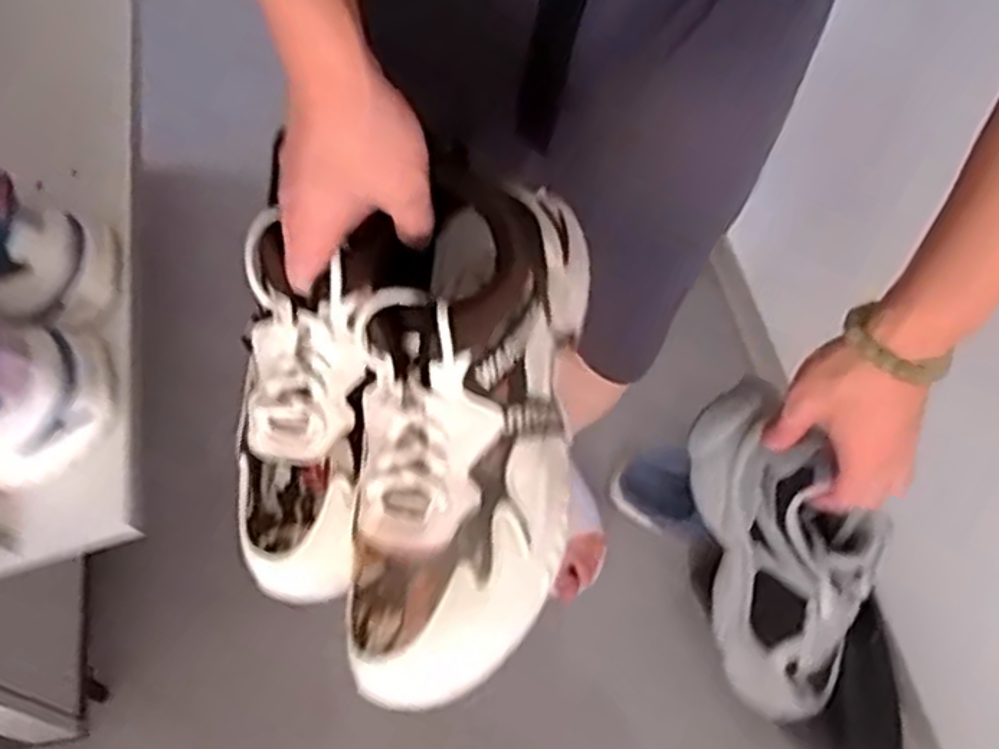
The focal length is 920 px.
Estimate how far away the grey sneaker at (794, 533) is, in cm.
70.1
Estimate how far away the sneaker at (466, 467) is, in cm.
47.2
